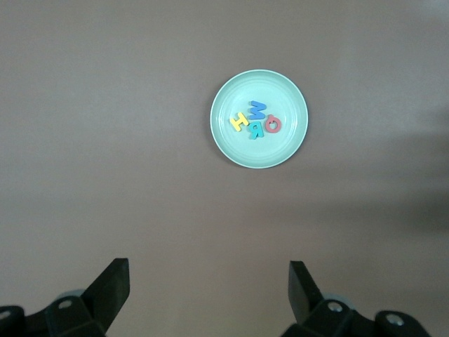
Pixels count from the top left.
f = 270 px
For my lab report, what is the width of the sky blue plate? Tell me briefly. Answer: Approximately 7.8 inches.
